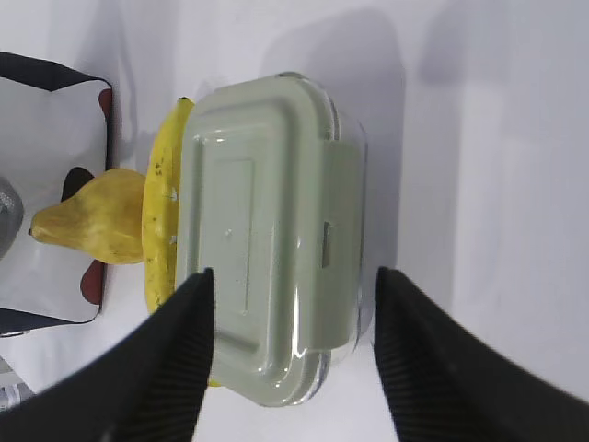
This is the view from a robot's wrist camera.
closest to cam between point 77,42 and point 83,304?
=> Point 83,304 is closer to the camera.
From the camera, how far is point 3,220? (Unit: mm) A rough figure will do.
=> Point 3,220 sits about 332 millimetres away.
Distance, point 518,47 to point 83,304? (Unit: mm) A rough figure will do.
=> Close to 409 millimetres.
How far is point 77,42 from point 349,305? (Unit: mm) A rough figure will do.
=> roughly 460 millimetres
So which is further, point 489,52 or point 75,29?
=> point 75,29
